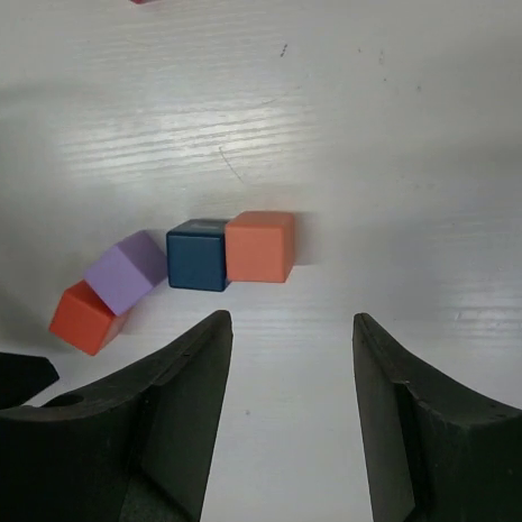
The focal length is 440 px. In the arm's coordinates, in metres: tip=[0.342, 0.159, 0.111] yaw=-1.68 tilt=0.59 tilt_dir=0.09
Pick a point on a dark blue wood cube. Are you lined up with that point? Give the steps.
Dark blue wood cube: pixel (197, 241)
Where the gripper would land: (322, 251)
Error right in the image ≈ -0.058 m
Error up in the image ≈ 0.012 m
Image right, in the arm's axes = (cos(yaw), sin(yaw)) = (cos(-1.68), sin(-1.68)) = (-0.109, -0.994)
Image up, in the arm's axes = (-sin(yaw), cos(yaw)) = (0.994, -0.109)
Move = error right × image right + error up × image up = -0.058 × (-0.109, -0.994) + 0.012 × (0.994, -0.109) = (0.018, 0.056) m
Target = tip + move = (0.342, 0.159) + (0.018, 0.056) = (0.360, 0.215) m
Distance to move = √(0.018² + 0.056²) = 0.059 m
Lined up (within 0.02 m)? 0.059 ≥ 0.02, so no
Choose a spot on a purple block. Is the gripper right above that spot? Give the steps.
Purple block: pixel (131, 268)
Where the gripper would land: (322, 251)
Error right in the image ≈ -0.094 m
Error up in the image ≈ -0.003 m
Image right, in the arm's axes = (cos(yaw), sin(yaw)) = (cos(-1.68), sin(-1.68)) = (-0.109, -0.994)
Image up, in the arm's axes = (-sin(yaw), cos(yaw)) = (0.994, -0.109)
Move = error right × image right + error up × image up = -0.094 × (-0.109, -0.994) + (-0.003) × (0.994, -0.109) = (0.007, 0.094) m
Target = tip + move = (0.342, 0.159) + (0.007, 0.094) = (0.349, 0.253) m
Distance to move = √(0.007² + 0.094²) = 0.094 m
Lined up (within 0.02 m)? 0.094 ≥ 0.02, so no
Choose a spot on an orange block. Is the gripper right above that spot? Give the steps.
Orange block: pixel (84, 322)
Where the gripper would land: (322, 251)
Error right in the image ≈ -0.126 m
Error up in the image ≈ -0.036 m
Image right, in the arm's axes = (cos(yaw), sin(yaw)) = (cos(-1.68), sin(-1.68)) = (-0.109, -0.994)
Image up, in the arm's axes = (-sin(yaw), cos(yaw)) = (0.994, -0.109)
Move = error right × image right + error up × image up = -0.126 × (-0.109, -0.994) + (-0.036) × (0.994, -0.109) = (-0.022, 0.129) m
Target = tip + move = (0.342, 0.159) + (-0.022, 0.129) = (0.320, 0.288) m
Distance to move = √((-0.022)² + 0.129²) = 0.131 m
Lined up (within 0.02 m)? 0.131 ≥ 0.02, so no
